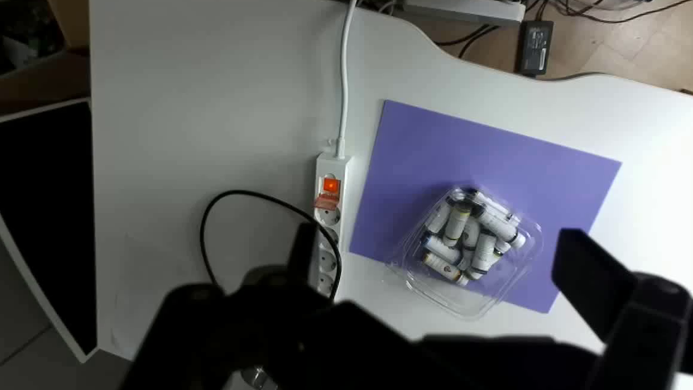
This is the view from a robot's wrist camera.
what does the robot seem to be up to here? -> it seems to be working over a table with a tub of small cylinders on it, but the exact task isn't clear.
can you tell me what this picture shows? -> it's a view from above of a white table with a power strip, some cables, and a clear plastic container of small white cylinders on a purple sheet, with dark gripper parts at the bottom edge.
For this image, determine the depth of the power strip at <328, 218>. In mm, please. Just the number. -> 681
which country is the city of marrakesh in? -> morocco
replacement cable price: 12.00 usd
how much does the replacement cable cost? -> it costs 12.00 usd.
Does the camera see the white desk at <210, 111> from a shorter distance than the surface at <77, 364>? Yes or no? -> yes
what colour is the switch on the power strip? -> the switch is orange-red.
